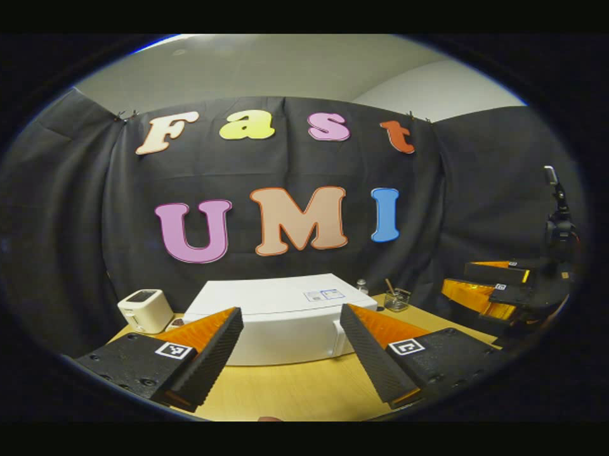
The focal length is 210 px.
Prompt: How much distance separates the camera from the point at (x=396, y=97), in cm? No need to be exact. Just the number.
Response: 81

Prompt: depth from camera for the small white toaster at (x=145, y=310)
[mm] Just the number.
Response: 364

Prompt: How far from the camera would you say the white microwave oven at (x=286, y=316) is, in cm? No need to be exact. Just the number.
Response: 31

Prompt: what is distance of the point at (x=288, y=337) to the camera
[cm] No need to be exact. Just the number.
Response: 31

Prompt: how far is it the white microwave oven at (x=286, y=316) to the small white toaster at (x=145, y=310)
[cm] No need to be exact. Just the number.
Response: 39

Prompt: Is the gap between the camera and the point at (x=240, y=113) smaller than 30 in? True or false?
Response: True

